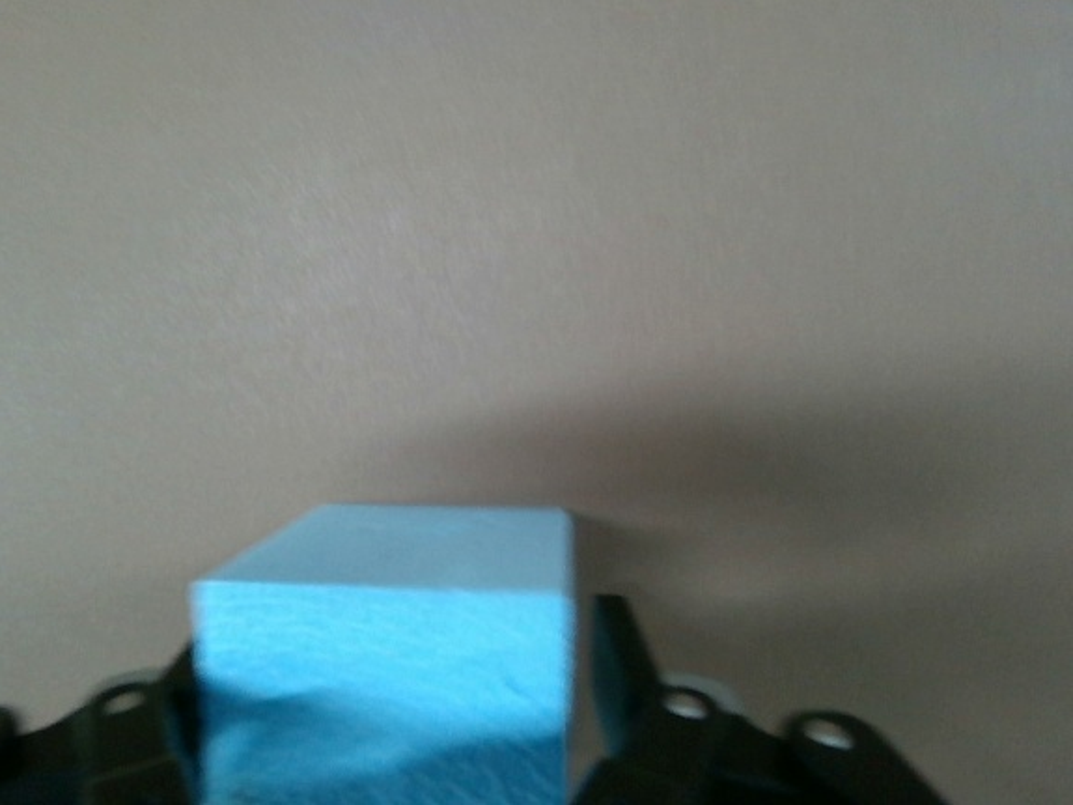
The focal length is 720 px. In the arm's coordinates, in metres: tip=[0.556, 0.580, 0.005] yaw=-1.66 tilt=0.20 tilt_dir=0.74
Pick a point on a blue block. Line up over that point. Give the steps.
Blue block: pixel (383, 656)
Spot straight below the gripper: (433, 622)
Offset right in the picture ≈ 0.003 m
Offset up in the picture ≈ 0.012 m (as if seen from straight overhead; perspective puts the point's pixel below the landing spot)
Picture right, in the arm's axes = (cos(yaw), sin(yaw)) = (cos(-1.66), sin(-1.66)) = (-0.089, -0.996)
Picture up, in the arm's axes = (-sin(yaw), cos(yaw)) = (0.996, -0.089)
Move = offset right * picture right + offset up * picture up = 0.003 * (-0.089, -0.996) + 0.012 * (0.996, -0.089) = (0.012, -0.004) m
Goal = tip + move = (0.556, 0.580) + (0.012, -0.004) = (0.568, 0.576) m
Distance to move = sqrt(0.012^2 + (-0.004)^2) = 0.013 m
Lined up to begin with (within 0.02 m)? 0.013 < 0.02, so yes
